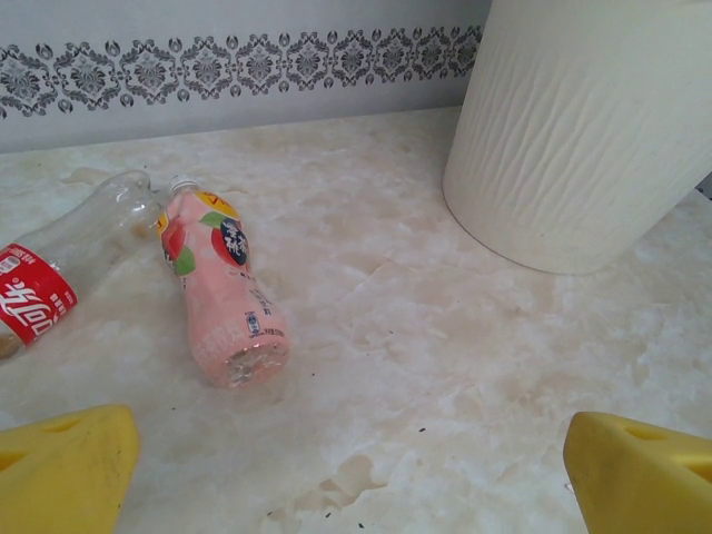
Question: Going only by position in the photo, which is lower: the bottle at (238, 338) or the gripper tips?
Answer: The gripper tips.

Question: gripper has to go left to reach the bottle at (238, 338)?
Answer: Yep.

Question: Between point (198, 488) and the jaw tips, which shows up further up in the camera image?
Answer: The jaw tips.

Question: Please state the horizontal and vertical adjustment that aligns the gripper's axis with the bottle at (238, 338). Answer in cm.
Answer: Left by 7.3 centimetres, down by 9.1 centimetres.

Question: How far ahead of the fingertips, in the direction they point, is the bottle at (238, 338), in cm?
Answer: 16.4 centimetres.

